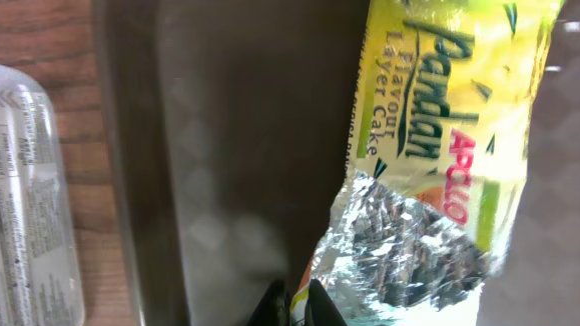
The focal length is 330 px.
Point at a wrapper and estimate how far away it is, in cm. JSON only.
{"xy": [415, 244], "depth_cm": 9.3}
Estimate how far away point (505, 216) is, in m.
0.092
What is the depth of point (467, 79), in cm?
9.0
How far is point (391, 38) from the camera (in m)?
0.093
